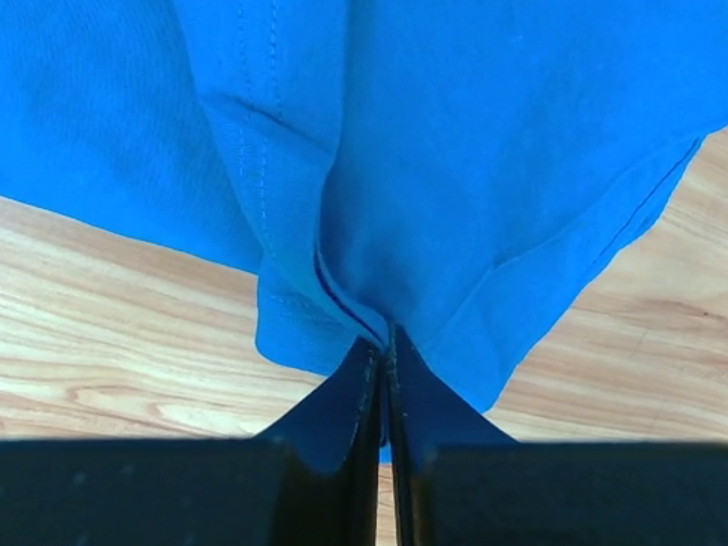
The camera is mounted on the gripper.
viewer distance to point <85, 30> = 12.7 cm.
nearest pick (point <583, 298>, point <138, 168>) = Point <138, 168>.
true distance point <85, 30> to point <266, 201> = 5.3 cm.
depth at point <266, 201> = 13.4 cm.
est. distance point <583, 298> to point <138, 168> = 15.4 cm.
camera range to point <507, 268> = 17.1 cm.
measured depth of point <296, 295> = 15.8 cm.
